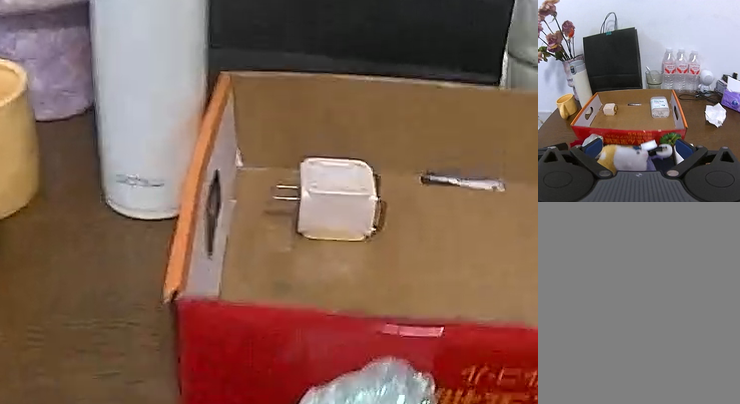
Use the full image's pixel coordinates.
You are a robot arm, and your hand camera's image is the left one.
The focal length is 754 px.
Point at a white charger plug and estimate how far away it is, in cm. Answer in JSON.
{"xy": [336, 200], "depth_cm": 42.6}
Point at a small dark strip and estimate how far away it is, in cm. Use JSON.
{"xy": [463, 180], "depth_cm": 49.9}
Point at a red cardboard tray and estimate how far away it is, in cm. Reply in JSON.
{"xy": [485, 365], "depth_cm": 29.3}
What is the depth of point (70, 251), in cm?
42.8
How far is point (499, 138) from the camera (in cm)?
48.2
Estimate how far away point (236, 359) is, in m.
0.298
